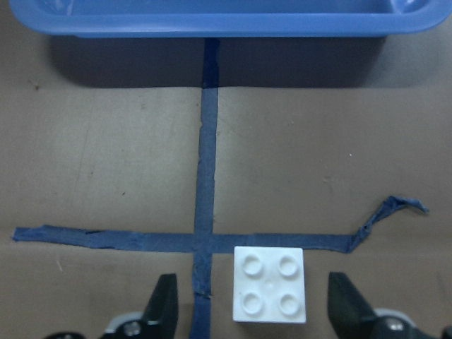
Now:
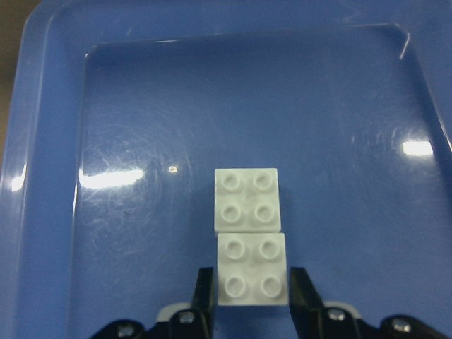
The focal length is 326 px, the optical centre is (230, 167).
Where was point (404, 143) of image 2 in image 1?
out of view
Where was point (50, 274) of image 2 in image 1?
out of view
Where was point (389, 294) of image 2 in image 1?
out of view
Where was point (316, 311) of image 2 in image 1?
on the gripper
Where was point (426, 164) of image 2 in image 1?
out of view
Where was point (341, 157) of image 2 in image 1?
out of view
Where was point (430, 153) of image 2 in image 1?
out of view
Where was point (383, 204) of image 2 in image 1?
out of view
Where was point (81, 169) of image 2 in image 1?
out of view
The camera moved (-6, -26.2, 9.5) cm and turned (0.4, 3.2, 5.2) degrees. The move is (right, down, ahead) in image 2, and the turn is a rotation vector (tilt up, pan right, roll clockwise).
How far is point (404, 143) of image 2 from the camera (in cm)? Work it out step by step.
Same point in image 1: out of view, so can't triangulate
Depth ≈ 19.5 cm
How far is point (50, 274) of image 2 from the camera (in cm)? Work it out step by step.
Same point in image 1: out of view, so can't triangulate
Depth ≈ 16.0 cm
